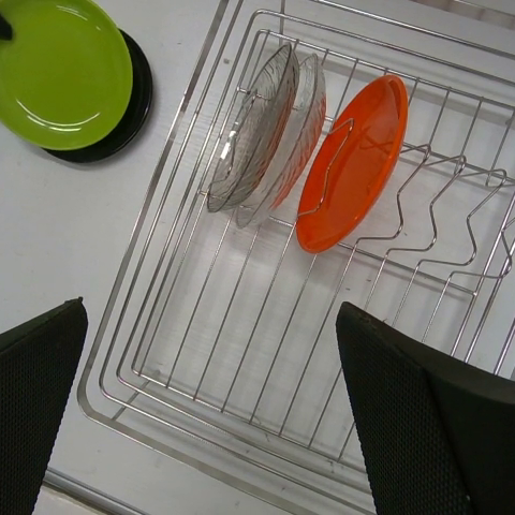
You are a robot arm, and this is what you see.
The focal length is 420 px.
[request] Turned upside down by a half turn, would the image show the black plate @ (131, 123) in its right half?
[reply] yes
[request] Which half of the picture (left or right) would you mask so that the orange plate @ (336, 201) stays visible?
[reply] left
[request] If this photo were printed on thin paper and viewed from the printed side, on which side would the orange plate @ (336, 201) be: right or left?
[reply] right
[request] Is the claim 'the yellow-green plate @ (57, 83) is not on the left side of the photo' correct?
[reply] no
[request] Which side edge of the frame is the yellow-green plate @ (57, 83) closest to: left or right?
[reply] left
